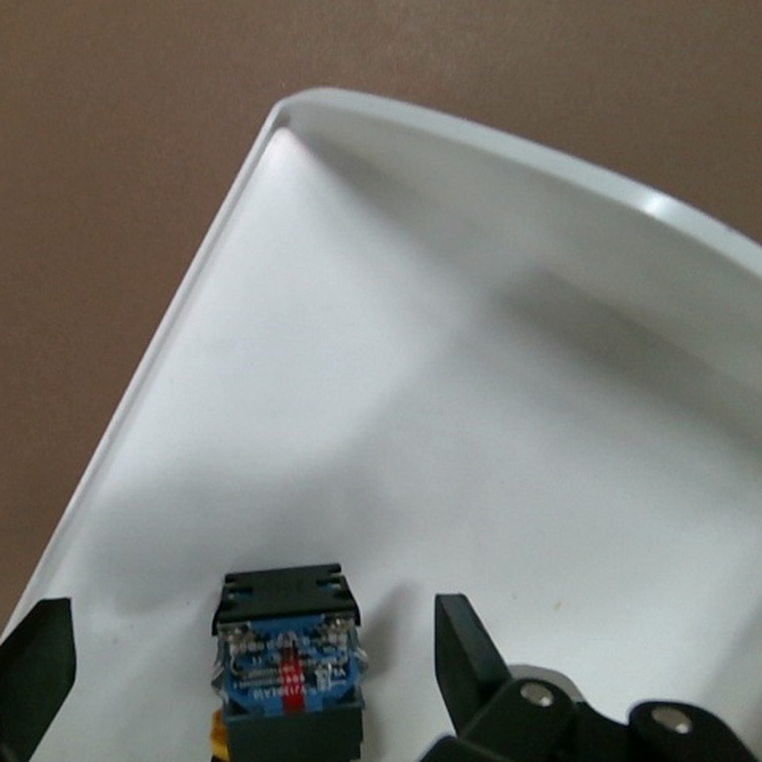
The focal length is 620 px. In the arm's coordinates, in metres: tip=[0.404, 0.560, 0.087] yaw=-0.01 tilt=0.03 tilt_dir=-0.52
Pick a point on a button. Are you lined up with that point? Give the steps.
Button: pixel (288, 665)
Spot straight below the gripper: (253, 607)
Offset right in the picture: about 0.008 m
Offset up in the picture: about -0.004 m
Picture right, in the arm's axes = (cos(yaw), sin(yaw)) = (cos(-0.01), sin(-0.01)) = (1.000, -0.010)
Picture up, in the arm's axes = (-sin(yaw), cos(yaw)) = (0.010, 1.000)
Move = offset right * picture right + offset up * picture up = 0.008 * (1.000, -0.010) + (-0.004) * (0.010, 1.000) = (0.008, -0.004) m
Goal = tip + move = (0.404, 0.560) + (0.008, -0.004) = (0.412, 0.556) m
Length of the move = sqrt(0.008^2 + (-0.004)^2) = 0.009 m
Lined up (within 0.02 m)? 0.009 < 0.02, so yes
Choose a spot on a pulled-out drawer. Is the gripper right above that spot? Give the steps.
Pulled-out drawer: pixel (451, 397)
Spot straight below the gripper: (253, 607)
Offset right in the picture: about 0.054 m
Offset up in the picture: about 0.054 m
Picture right, in the arm's axes = (cos(yaw), sin(yaw)) = (cos(-0.01), sin(-0.01)) = (1.000, -0.010)
Picture up, in the arm's axes = (-sin(yaw), cos(yaw)) = (0.010, 1.000)
Move = offset right * picture right + offset up * picture up = 0.054 * (1.000, -0.010) + 0.054 * (0.010, 1.000) = (0.055, 0.053) m
Goal = tip + move = (0.404, 0.560) + (0.055, 0.053) = (0.459, 0.613) m
Length of the move = sqrt(0.055^2 + 0.053^2) = 0.076 m
Lined up (within 0.02 m)? 0.076 >= 0.02, so no
